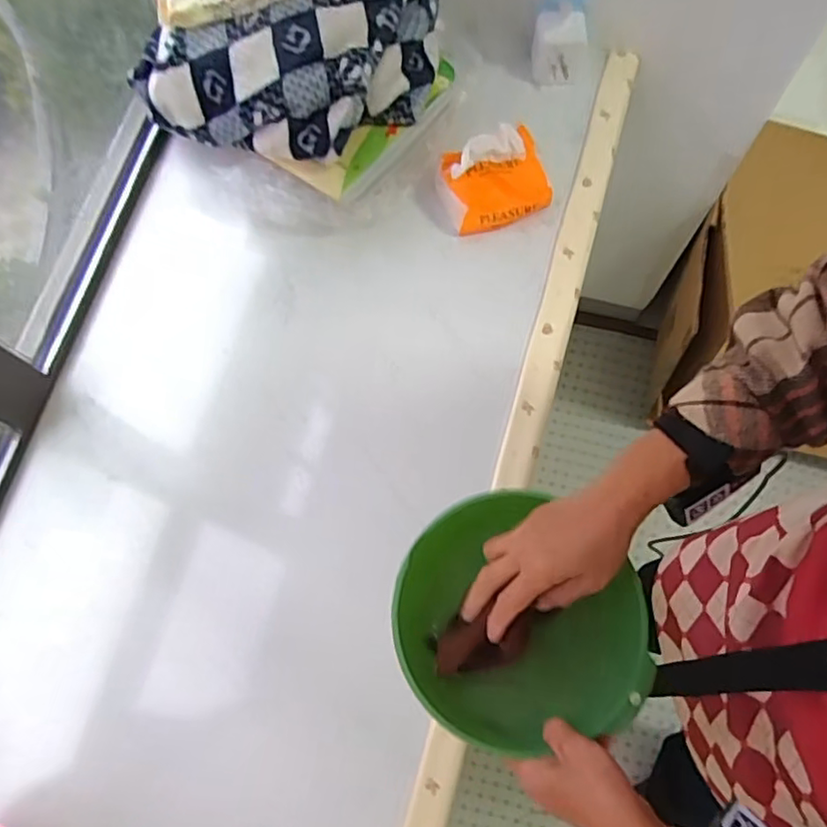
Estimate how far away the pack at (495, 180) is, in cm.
67.4
